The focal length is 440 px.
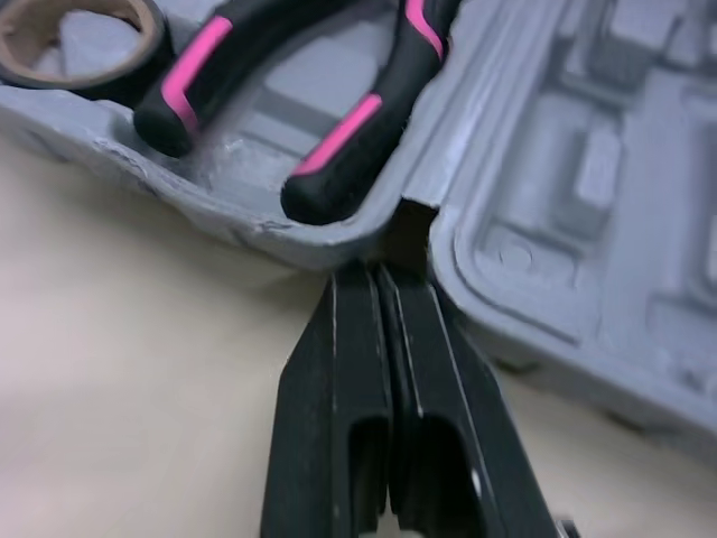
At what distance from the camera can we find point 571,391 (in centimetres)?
8.1

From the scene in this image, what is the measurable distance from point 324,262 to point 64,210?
0.063 meters

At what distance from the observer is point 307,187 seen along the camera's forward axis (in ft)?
0.280

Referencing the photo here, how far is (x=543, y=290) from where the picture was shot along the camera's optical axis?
7.8cm

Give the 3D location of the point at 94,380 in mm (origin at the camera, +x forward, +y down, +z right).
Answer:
(86, 23, -53)

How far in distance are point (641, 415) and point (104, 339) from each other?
0.104 metres

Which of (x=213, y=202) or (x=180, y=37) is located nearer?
(x=213, y=202)

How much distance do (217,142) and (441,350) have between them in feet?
0.233

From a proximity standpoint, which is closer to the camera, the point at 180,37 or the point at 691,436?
the point at 691,436

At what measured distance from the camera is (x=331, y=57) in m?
0.113

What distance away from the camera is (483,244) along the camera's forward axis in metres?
0.090

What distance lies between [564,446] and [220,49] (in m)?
0.111

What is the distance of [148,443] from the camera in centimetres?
8.2

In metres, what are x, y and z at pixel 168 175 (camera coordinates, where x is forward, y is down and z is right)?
(0.086, -0.018, -0.038)

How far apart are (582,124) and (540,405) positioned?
0.071 meters

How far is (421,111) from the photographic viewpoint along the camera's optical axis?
0.319 ft

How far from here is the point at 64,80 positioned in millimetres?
98

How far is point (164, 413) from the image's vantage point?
0.275 feet

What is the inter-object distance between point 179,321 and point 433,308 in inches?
2.04

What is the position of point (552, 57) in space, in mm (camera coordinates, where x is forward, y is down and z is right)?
(113, -54, 50)

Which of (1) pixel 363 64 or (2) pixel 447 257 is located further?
(1) pixel 363 64
